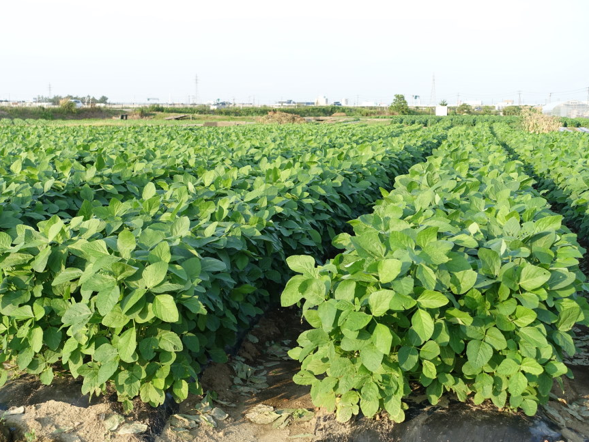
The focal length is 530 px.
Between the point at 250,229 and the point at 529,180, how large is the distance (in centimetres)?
405

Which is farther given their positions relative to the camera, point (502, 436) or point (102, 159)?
point (102, 159)

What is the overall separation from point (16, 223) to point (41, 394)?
4.58 ft

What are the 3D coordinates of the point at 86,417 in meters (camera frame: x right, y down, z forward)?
(-1.02, 0.96, 2.58)

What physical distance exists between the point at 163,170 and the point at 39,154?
175 cm

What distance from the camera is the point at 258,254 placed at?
3768 mm

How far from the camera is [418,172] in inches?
216

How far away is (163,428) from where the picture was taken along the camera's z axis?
2.68 meters

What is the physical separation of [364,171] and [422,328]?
446cm

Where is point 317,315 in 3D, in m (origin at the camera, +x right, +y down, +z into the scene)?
(0.11, 0.46, 2.58)

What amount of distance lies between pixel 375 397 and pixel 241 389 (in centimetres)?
122

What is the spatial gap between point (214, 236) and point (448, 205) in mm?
1860

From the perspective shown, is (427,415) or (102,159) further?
(102,159)

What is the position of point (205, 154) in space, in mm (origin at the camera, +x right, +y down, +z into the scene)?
(-1216, -909, 7222)

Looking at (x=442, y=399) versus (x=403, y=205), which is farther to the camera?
(x=403, y=205)

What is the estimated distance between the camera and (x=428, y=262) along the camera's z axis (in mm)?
2450

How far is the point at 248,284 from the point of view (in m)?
3.30

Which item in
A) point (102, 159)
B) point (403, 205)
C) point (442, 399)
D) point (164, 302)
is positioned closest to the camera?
point (164, 302)

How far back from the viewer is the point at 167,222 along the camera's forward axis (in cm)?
328

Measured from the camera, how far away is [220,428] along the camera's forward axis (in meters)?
2.83

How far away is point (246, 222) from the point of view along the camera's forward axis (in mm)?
3665

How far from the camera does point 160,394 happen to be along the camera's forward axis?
2629mm

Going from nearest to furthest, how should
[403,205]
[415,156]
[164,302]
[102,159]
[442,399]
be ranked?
1. [164,302]
2. [442,399]
3. [403,205]
4. [102,159]
5. [415,156]
